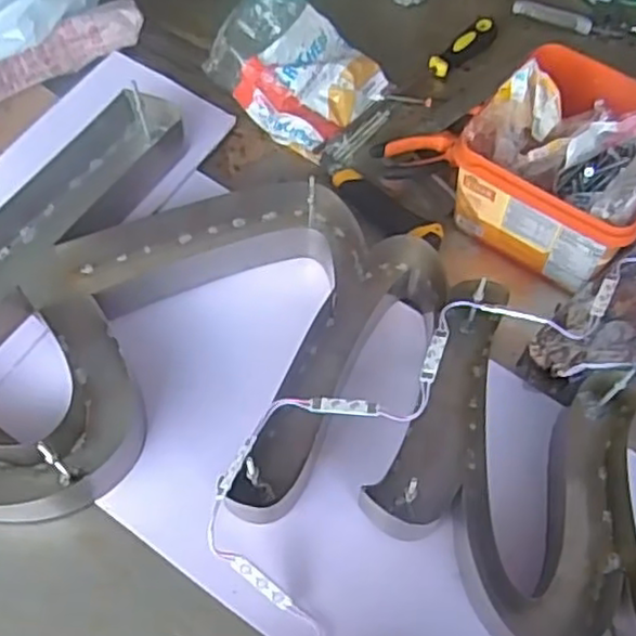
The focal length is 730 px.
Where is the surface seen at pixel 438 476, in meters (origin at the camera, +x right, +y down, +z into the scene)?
(0.108, 0.142, 0.636)

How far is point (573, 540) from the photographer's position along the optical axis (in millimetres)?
607

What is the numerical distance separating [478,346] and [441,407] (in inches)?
2.94

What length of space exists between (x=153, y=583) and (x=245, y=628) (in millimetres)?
87

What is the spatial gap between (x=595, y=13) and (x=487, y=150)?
37.5cm

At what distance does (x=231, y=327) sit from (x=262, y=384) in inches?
2.62

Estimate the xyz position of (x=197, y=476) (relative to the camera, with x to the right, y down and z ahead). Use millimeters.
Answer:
(-106, 141, 642)

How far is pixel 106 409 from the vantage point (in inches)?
26.50

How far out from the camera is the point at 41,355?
0.71m

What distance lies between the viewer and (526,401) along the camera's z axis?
681mm

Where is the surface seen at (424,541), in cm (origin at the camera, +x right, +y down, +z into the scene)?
(9.1, 19.1, 60.4)

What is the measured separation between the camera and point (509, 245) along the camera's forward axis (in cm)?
74.8

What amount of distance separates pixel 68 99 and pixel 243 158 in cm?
20.6

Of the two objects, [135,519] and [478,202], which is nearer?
[135,519]

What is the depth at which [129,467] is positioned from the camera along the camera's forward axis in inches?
25.51

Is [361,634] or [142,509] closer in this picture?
[361,634]

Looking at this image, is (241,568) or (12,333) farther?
(12,333)

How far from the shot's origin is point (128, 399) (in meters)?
0.67

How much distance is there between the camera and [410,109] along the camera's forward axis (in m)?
0.87

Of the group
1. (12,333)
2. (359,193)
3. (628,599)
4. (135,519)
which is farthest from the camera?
(359,193)

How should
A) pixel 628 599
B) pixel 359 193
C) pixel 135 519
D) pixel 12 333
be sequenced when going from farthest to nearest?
pixel 359 193 → pixel 12 333 → pixel 135 519 → pixel 628 599

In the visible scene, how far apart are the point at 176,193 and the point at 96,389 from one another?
246mm

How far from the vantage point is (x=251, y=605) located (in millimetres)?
585
